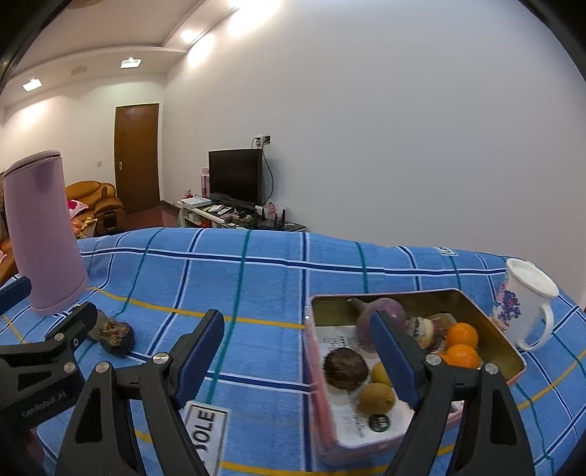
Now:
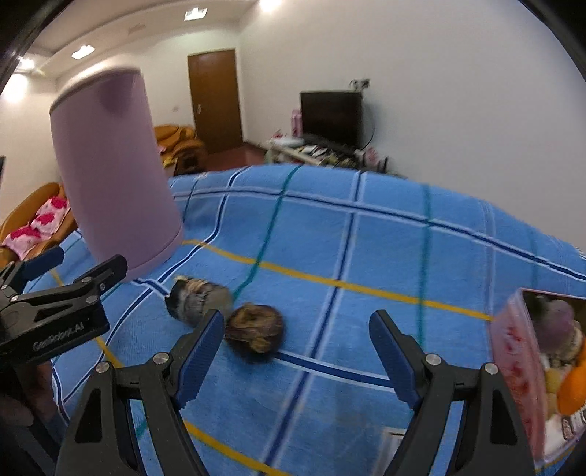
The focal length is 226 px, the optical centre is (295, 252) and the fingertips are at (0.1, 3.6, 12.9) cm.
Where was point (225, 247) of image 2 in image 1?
[110, 291]
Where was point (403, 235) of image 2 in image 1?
[222, 271]
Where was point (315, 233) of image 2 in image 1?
[163, 276]
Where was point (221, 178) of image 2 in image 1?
[112, 240]
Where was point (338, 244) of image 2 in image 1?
[178, 283]
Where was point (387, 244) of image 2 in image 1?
[210, 280]
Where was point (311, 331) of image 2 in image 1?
[151, 339]
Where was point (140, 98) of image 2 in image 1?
[58, 179]
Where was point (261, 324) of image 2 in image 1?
[116, 330]
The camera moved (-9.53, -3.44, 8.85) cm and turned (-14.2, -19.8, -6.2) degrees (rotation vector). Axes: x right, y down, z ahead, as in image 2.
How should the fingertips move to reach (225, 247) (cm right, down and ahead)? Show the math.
Same point in image 1: (110, 291)
Lens distortion: too large to triangulate
Depth ≈ 23.8 cm
Right of the camera ≈ -7.7 cm
Down from the camera ≈ -0.5 cm
Offset = (right, down, depth) - fingertips = (-7.7, -0.5, 23.8) - (0.1, 3.6, 12.9) = (-7.8, -4.1, 10.9) cm
Would closing now pinch that exact spot? no
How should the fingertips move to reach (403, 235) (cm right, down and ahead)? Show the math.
Same point in image 1: (222, 271)
Lens distortion: too large to triangulate
Depth ≈ 19.8 cm
Right of the camera ≈ 10.2 cm
Down from the camera ≈ -1.7 cm
Offset = (right, down, depth) - fingertips = (10.2, -1.7, 19.8) - (0.1, 3.6, 12.9) = (10.1, -5.3, 6.9) cm
Would closing now pinch that exact spot? no
